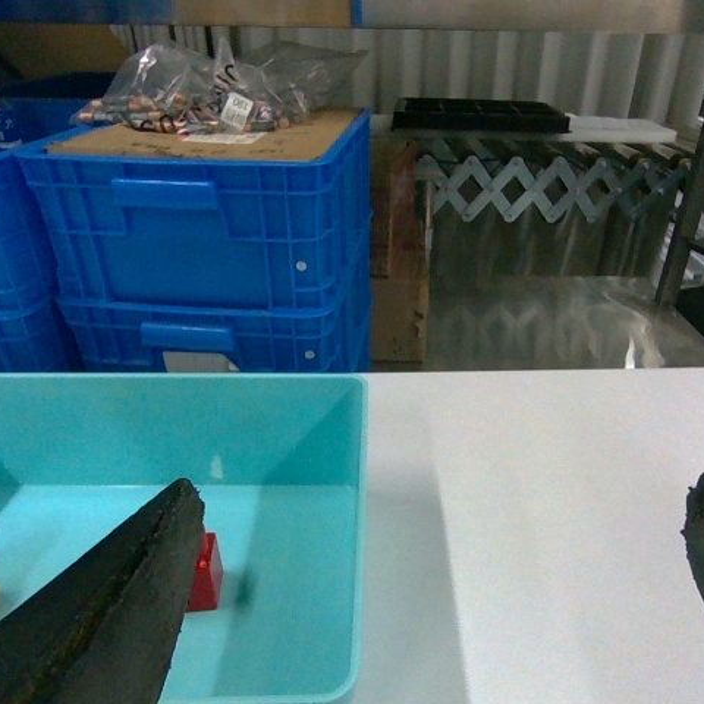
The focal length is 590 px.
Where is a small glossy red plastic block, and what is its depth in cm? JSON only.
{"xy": [210, 572], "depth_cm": 35.6}
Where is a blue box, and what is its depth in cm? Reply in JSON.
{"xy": [27, 495], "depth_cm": 45.5}
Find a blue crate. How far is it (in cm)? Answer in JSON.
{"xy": [220, 233], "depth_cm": 60.8}
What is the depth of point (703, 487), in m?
0.10
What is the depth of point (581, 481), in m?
0.50
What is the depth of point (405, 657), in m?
0.35
